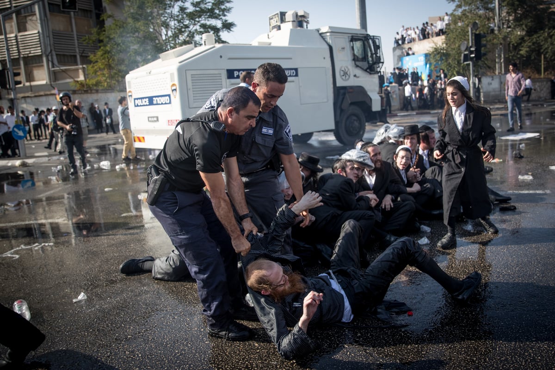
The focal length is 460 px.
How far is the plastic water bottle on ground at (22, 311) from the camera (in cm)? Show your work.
Edges: (12, 304), (31, 317)
Physical size ≈ 18.3 cm
Size in the image = √((31 − 12)² + (317 − 304)²) = 23 px
Depth = focal length × physical size ÷ size in the image = 460 × 18.3 ÷ 23 = 366.0 cm
